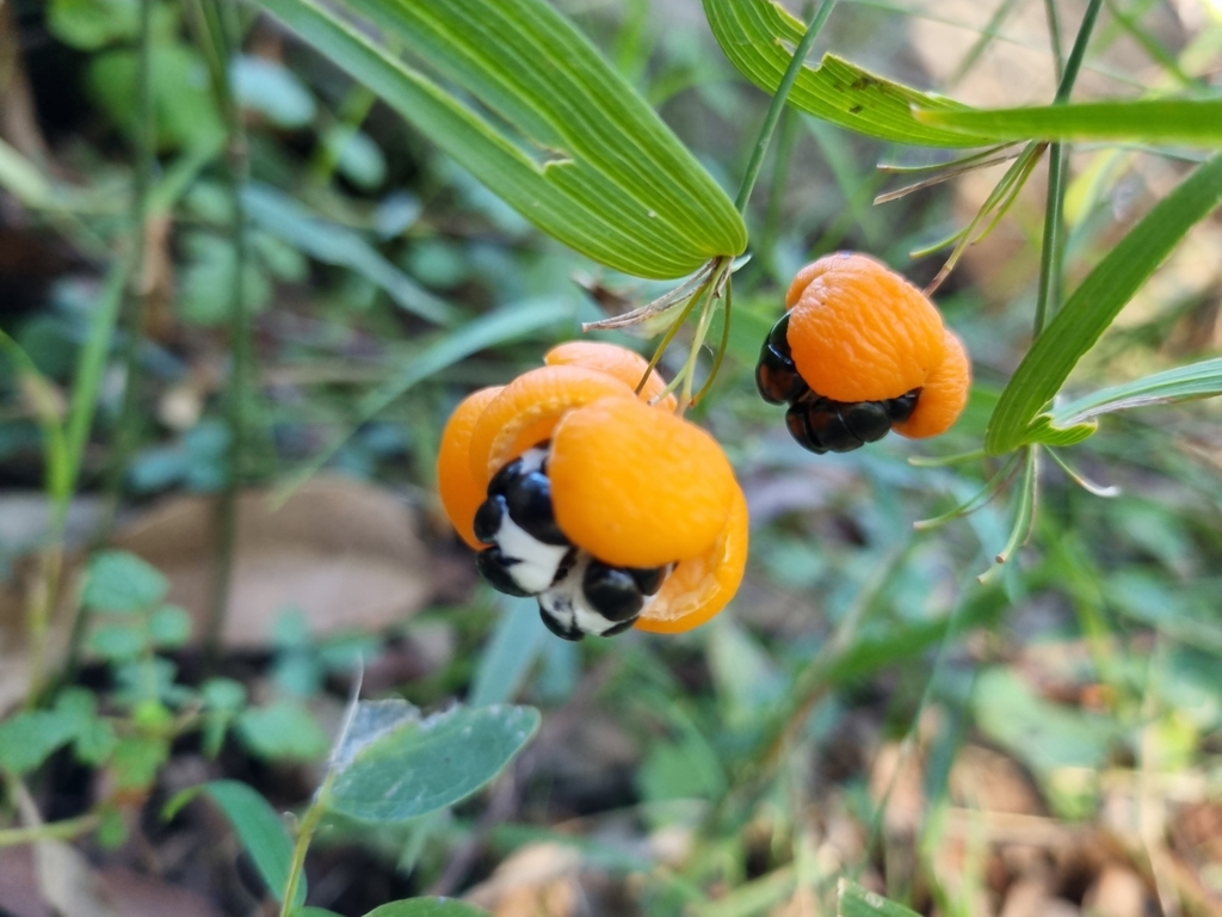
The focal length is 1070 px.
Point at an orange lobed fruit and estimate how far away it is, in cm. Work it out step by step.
Location: (639, 482)
Edge pixels: (553, 444), (723, 522)
Size in the image = √((723 - 553)² + (522 - 444)²) = 187 px
Physical size ≈ 1.3 cm
Distance from the camera = focal length · physical size / size in the image = 1070 · 1.3 / 187 = 7.4 cm
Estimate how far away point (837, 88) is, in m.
0.084
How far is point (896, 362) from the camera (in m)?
0.088
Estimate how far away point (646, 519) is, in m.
0.072
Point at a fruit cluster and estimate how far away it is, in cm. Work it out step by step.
Location: (594, 496)
Edge pixels: (467, 400), (728, 598)
Size in the image = √((728 - 467)² + (598 - 400)²) = 328 px
Physical size ≈ 2.4 cm
Distance from the camera = focal length · physical size / size in the image = 1070 · 2.4 / 328 = 7.8 cm
